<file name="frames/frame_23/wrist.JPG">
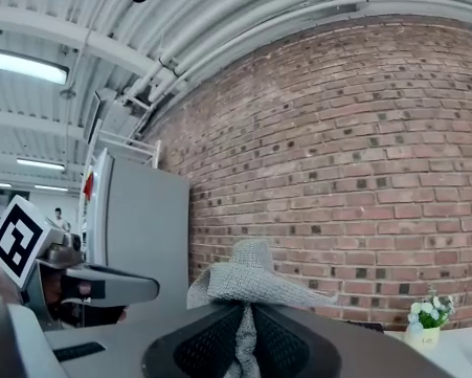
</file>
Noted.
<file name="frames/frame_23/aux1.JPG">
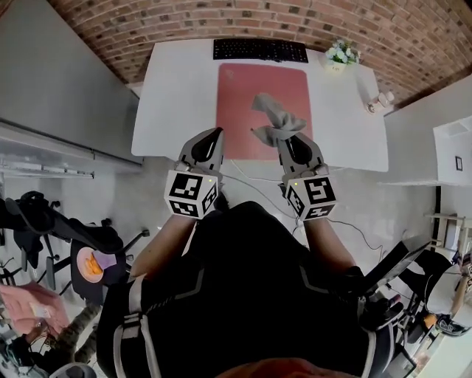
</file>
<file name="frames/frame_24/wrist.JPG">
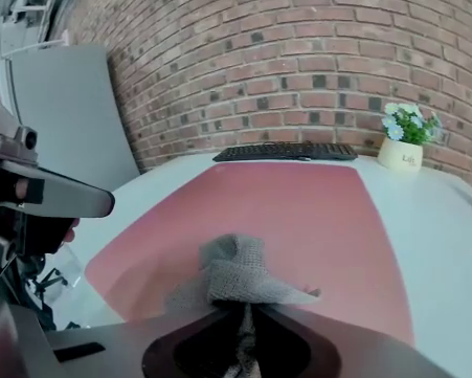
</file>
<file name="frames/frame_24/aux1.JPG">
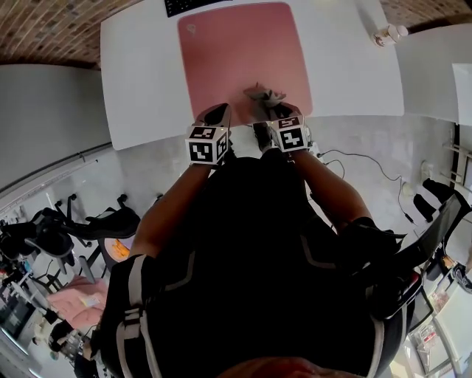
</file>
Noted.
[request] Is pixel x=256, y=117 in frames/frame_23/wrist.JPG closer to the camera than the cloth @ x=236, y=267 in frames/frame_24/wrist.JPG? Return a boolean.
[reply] false
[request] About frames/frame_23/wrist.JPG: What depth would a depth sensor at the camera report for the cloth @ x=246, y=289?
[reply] roughly 8.7 centimeters
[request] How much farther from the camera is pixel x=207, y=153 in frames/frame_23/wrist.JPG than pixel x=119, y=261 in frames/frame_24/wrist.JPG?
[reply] 92.9 centimeters
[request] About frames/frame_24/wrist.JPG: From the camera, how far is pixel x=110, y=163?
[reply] roughly 73.4 centimeters
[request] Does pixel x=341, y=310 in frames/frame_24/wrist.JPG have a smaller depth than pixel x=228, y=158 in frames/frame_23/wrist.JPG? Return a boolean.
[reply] true
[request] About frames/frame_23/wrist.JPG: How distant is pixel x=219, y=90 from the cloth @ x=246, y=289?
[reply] roughly 144.3 centimeters
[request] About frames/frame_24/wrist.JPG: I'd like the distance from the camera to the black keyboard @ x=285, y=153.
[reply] roughly 44.5 centimeters
